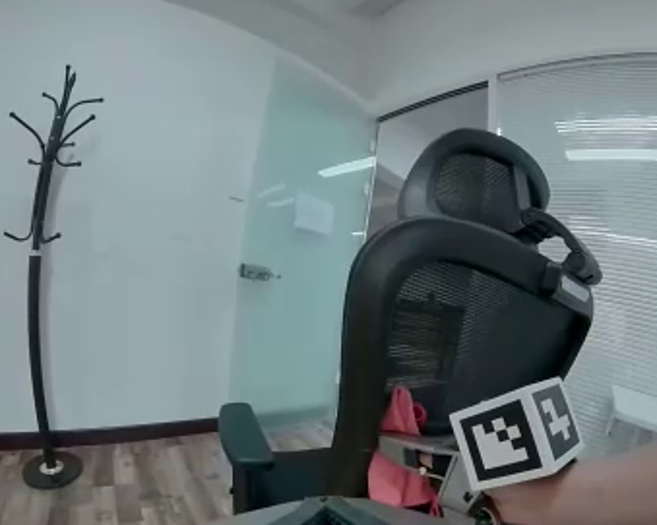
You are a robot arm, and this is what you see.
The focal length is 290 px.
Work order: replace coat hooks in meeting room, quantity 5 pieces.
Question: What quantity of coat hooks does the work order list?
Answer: 5 pieces

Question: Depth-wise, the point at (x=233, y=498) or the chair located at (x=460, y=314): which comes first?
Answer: The chair located at (x=460, y=314) is the nearer one.

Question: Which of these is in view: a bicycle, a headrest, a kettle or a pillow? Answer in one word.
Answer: Headrest

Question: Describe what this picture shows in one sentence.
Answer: A hand or arm is next to a cube with black-and-white markers in front of a black mesh office chair, in a room with a coat rack, a glass door and window blinds.

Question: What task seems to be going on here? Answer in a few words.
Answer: Holding a marker cube near a chair

